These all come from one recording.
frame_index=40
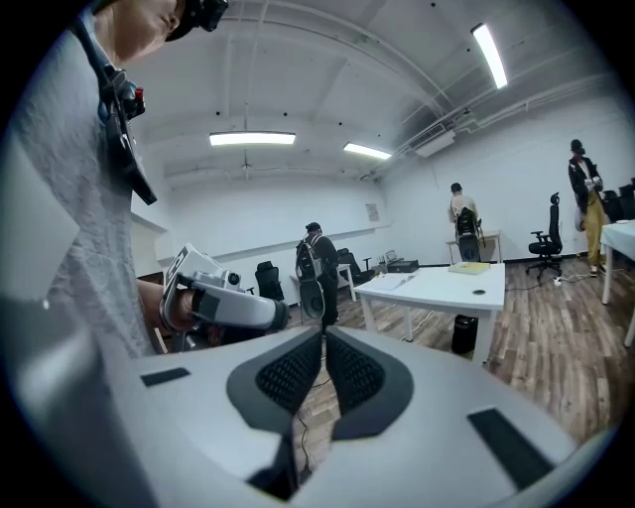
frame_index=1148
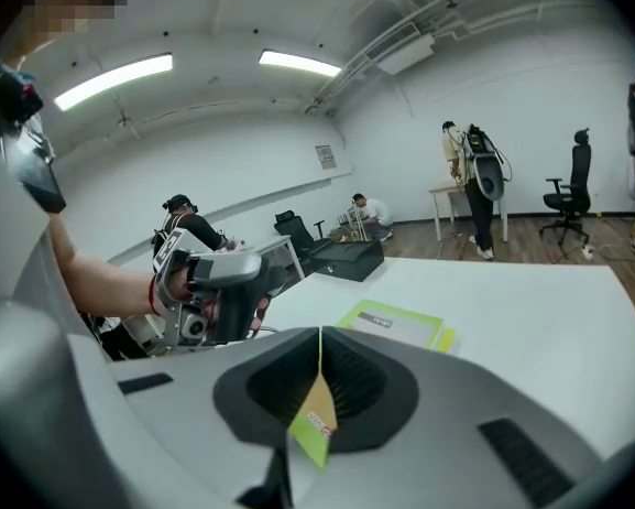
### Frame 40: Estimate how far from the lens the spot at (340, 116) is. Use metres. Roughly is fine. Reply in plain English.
Somewhere near 2.1 m.

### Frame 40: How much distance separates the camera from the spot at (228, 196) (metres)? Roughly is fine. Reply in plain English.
It's roughly 2.8 m from the lens.

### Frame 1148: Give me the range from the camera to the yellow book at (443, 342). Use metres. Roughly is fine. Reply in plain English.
Depth: 0.2 m.

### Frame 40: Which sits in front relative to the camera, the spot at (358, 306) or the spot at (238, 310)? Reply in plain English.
It's the spot at (238, 310).

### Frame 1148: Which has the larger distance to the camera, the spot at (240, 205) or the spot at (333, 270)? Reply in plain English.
The spot at (240, 205) lies farther out.

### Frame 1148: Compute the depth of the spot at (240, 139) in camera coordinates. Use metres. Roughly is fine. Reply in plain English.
Estimated at 2.4 m.

